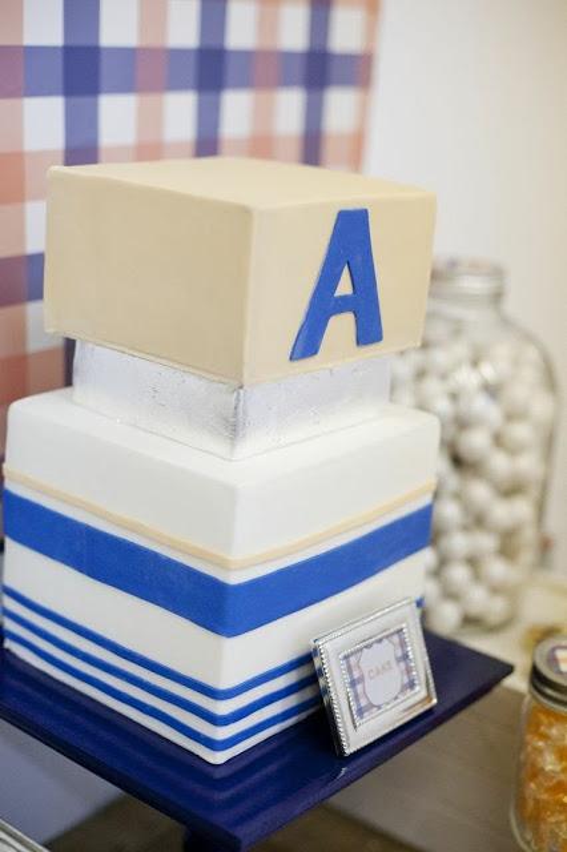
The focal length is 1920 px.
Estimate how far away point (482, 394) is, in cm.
139.7
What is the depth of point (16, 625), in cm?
118.7
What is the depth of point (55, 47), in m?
1.185
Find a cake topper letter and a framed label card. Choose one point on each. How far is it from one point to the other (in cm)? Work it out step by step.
Cake topper letter: at (328, 284), depth ≈ 107.2 cm
Framed label card: at (374, 675), depth ≈ 113.1 cm
Offset in the image plane ≈ 22.8 cm
Depth offset = 113.1 − 107.2 = 5.9 cm
Straight-line distance = √(offset in the image plane² + depth offset²) = √(22.8² + 5.9²) = 23.6 cm
